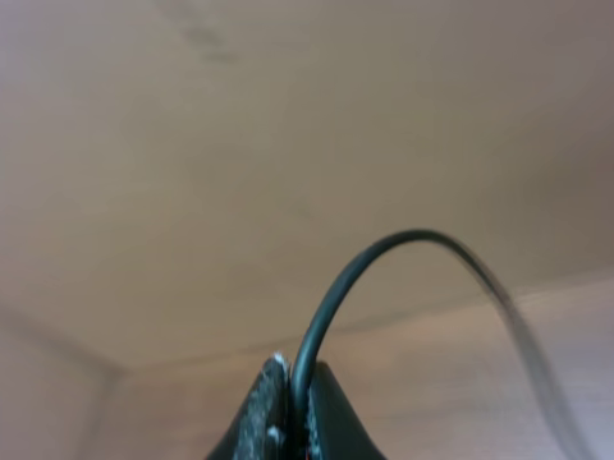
Tell which is farther away: the spot at (x=276, y=41) or the spot at (x=143, y=423). Format: JSON
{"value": "spot at (x=143, y=423)"}
depth of the spot at (x=535, y=321)
Answer in meters. Format: JSON
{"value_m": 0.582}
Which is closer: the spot at (x=91, y=355), the spot at (x=608, y=270)? Format: JSON
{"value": "spot at (x=608, y=270)"}
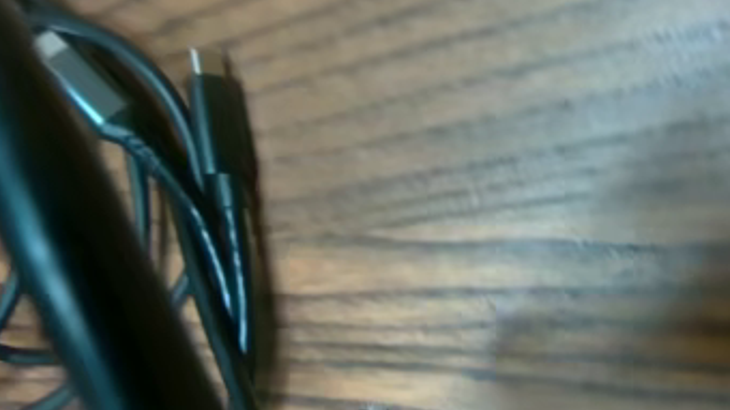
Tell which is farther away: the spot at (x=396, y=226) or the spot at (x=638, y=74). Format: JSON
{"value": "spot at (x=396, y=226)"}
depth of the spot at (x=701, y=164)
Answer in meters. Format: JSON
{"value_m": 0.119}
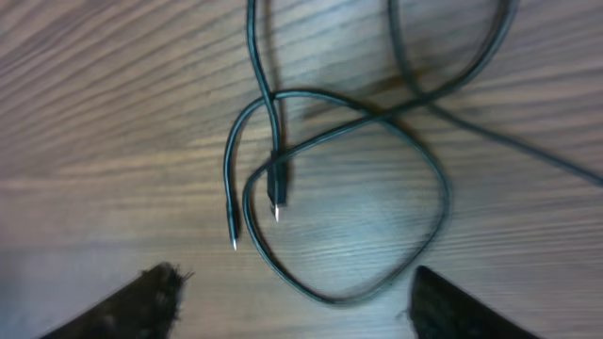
Tell which is farther away: the spot at (x=85, y=254) or the spot at (x=516, y=117). Format: JSON
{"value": "spot at (x=85, y=254)"}
depth of the spot at (x=586, y=67)
Answer in meters. Format: JSON
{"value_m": 0.143}
